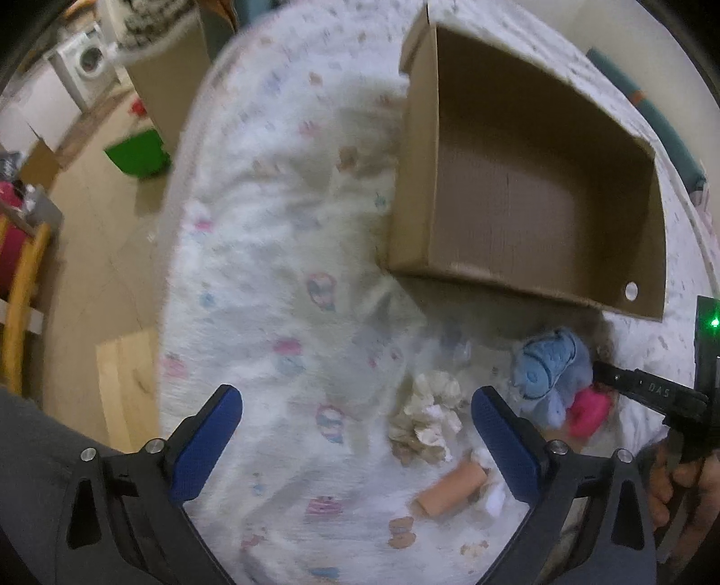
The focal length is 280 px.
What's the camera's distance to the peach roll at (450, 488)?
About 0.158 m
What's the camera's distance to the cream scrunchie at (428, 413)?
About 0.161 m
What's the camera's distance to the open cardboard box at (531, 198)?
About 0.227 m
What's the camera's distance to the point at (580, 351)?
About 0.175 m
What's the camera's distance to the light blue plush at (551, 368)?
About 0.153 m
What's the camera's distance to the point at (175, 445)?
About 0.063 m
Given 0.1 m, is the point at (383, 85) nearer the camera than that? Return a boolean.
False
Taking 0.1 m as the threshold, is the point at (465, 369) beyond it from the camera? Return a boolean.
True
